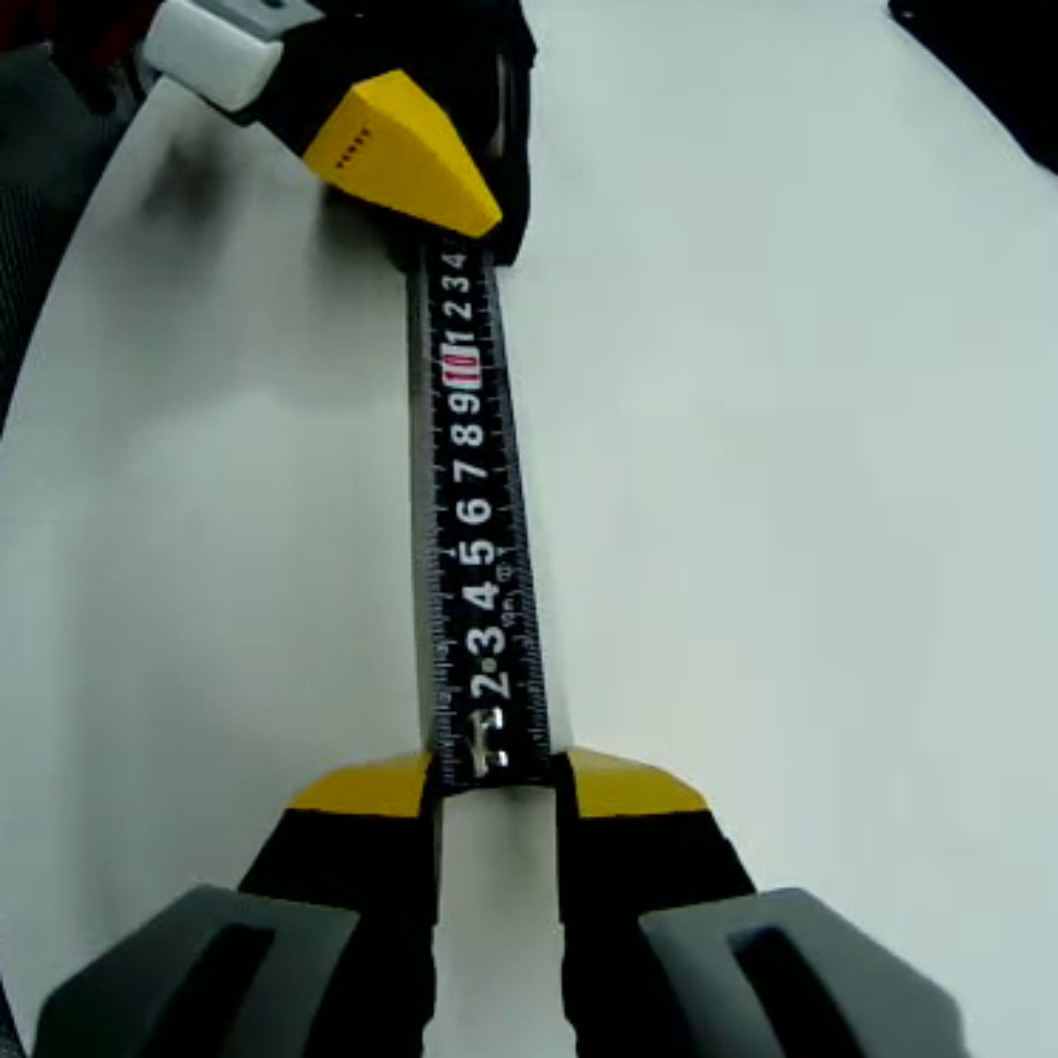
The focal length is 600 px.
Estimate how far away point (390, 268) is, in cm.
18.3
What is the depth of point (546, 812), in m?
0.120
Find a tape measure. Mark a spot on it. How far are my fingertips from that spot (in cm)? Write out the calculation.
Where the fingertips would meet: pixel (499, 747), depth ≈ 12.5 cm
Tape measure: pixel (486, 670), depth ≈ 12.1 cm
Ahead = object depth − fingertip depth = 12.1 − 12.5 = -0.4 cm
Right of the fingertips ≈ -0.3 cm
Down from the fingertips ≈ -2.1 cm
Total distance = √(ahead² + right² + down²) = √((-0.4)² + (-0.3)² + (-2.1)²) = 2.2 cm
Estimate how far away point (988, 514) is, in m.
0.146
